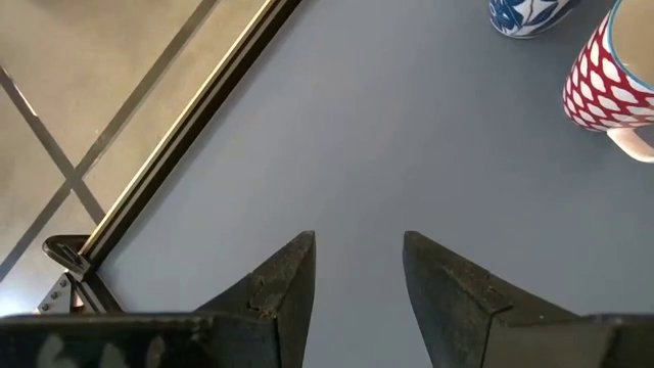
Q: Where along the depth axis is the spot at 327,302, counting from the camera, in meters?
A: Somewhere near 0.333 meters.
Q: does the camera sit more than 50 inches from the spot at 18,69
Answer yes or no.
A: Yes
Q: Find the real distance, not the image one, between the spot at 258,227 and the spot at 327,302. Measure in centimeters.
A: ~10.9 centimeters
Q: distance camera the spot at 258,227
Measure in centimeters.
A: 36.5 centimeters or so.
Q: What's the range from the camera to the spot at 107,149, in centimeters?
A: Approximately 166.3 centimeters.
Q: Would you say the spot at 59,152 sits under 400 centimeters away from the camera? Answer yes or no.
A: Yes
